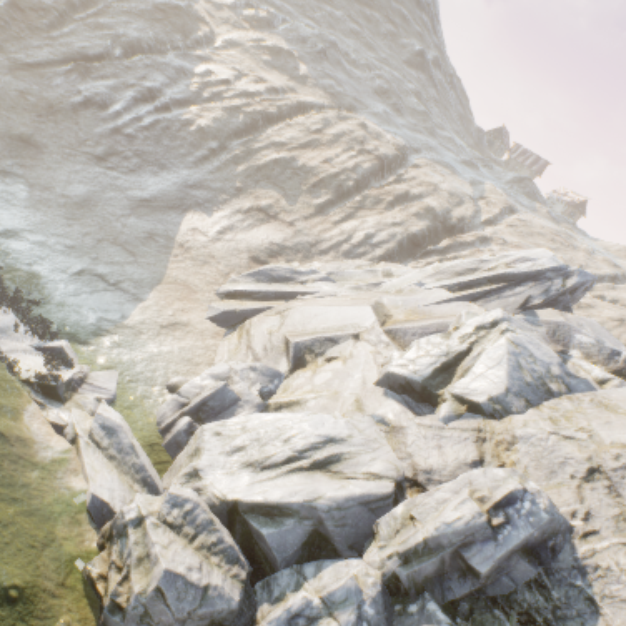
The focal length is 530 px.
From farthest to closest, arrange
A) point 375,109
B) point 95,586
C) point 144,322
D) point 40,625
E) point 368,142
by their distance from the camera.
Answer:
point 375,109 → point 368,142 → point 144,322 → point 95,586 → point 40,625

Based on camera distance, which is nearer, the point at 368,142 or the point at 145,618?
the point at 145,618

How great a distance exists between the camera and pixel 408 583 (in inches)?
490

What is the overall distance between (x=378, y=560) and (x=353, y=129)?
40541mm

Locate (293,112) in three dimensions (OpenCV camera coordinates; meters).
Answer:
(-1.86, -17.75, 46.29)

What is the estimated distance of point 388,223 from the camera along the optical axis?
3787 cm

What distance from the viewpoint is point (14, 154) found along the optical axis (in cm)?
2779

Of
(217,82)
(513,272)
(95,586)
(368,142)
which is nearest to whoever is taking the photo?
(95,586)

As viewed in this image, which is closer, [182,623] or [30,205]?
[182,623]

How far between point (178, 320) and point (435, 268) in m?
14.2

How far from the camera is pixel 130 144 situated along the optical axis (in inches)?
1308

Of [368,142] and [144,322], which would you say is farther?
[368,142]

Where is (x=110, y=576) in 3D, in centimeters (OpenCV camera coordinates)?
(-448, 576, 1152)

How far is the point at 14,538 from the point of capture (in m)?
11.5

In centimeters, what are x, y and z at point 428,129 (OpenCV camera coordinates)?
(1432, -2347, 6842)

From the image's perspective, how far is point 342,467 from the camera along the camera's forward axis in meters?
15.6

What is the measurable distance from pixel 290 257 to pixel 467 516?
22433mm

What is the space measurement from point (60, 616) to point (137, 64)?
1493 inches

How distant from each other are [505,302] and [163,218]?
18.9 metres

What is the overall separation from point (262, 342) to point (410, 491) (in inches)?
420

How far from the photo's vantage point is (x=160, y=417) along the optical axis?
61.9ft

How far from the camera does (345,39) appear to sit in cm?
7348

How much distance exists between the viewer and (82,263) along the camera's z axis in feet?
80.2
